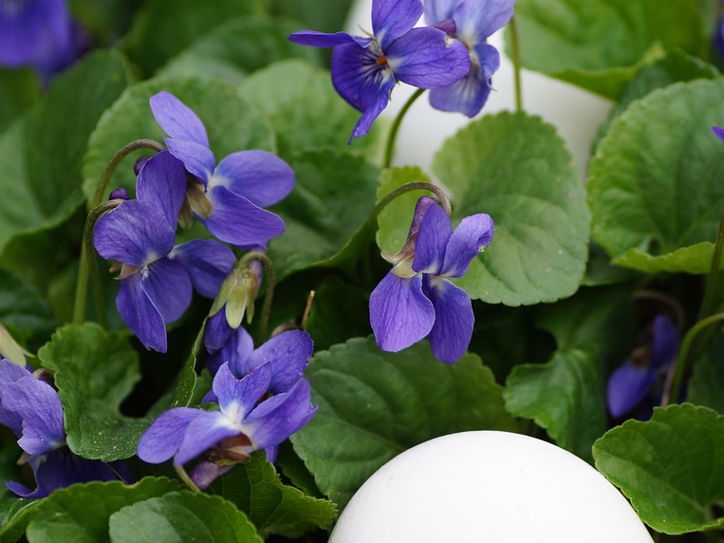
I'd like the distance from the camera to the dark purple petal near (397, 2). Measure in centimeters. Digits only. 22.6
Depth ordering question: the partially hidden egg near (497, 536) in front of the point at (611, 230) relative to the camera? Yes
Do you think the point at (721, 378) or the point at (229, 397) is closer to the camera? point at (229, 397)
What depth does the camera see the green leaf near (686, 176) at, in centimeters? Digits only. 25.6
